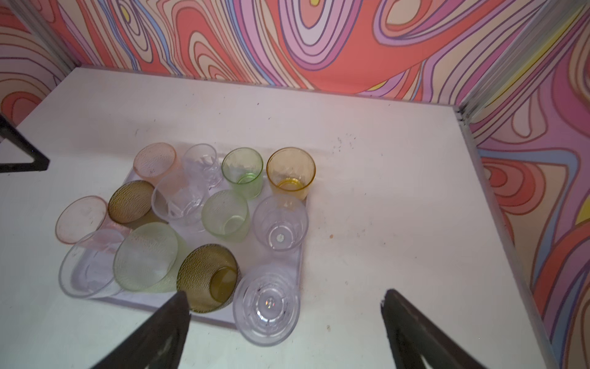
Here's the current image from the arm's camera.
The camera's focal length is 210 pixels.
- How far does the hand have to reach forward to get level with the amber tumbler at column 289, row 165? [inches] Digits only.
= 12.3
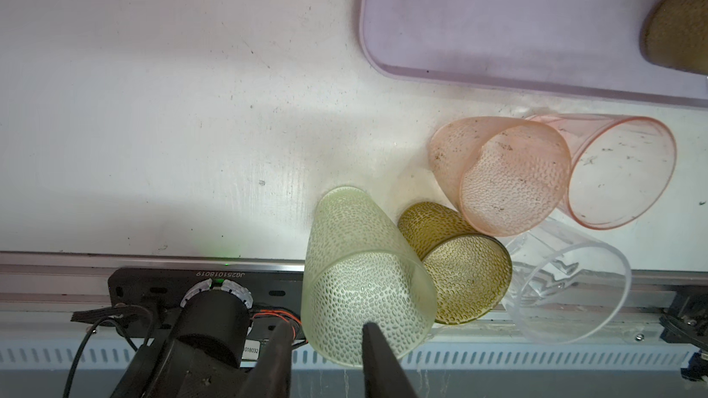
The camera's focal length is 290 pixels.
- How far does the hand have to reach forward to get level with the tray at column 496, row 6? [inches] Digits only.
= 7.4
